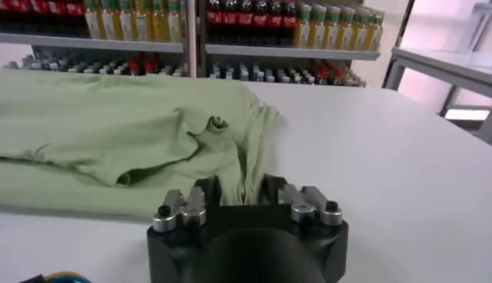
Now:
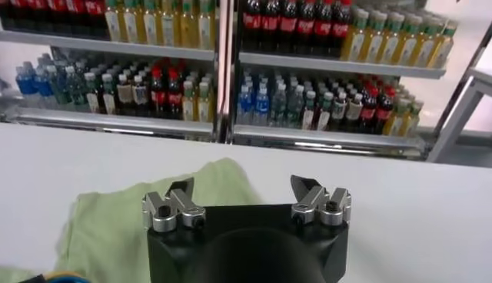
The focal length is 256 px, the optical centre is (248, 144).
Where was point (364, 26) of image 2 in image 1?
[309, 18]
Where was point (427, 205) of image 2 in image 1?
[302, 98]
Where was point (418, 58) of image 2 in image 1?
[356, 43]
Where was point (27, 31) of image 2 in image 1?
[13, 31]
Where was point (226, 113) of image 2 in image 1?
hidden
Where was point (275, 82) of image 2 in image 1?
[239, 70]
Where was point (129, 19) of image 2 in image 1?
[106, 19]
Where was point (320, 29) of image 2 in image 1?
[272, 21]
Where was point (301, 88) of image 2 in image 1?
[262, 74]
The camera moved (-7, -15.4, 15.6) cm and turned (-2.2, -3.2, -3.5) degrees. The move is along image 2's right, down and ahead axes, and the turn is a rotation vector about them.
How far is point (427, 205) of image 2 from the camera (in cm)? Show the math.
Same point in image 1: (302, 98)
Lens distortion: small
With the camera's turn undone = (302, 98) rotated by (2.2, 3.2, 3.5) degrees = (321, 91)
Shift in y = 91 - 205 = -114 px
Pixels from centre = 91 - 144 = -53 px
Depth = (focal length × move down - pixels from centre × move ahead) / shift = (256 × (-15.4) - (-53) × 15.6) / (-114) = (-3942.4 - (-826.8)) / (-114) = -3115.6 / (-114) = 27.3 cm
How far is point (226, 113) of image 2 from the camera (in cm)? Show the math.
Same point in image 1: hidden, so can't triangulate
Depth by eye ≈ 110.2 cm
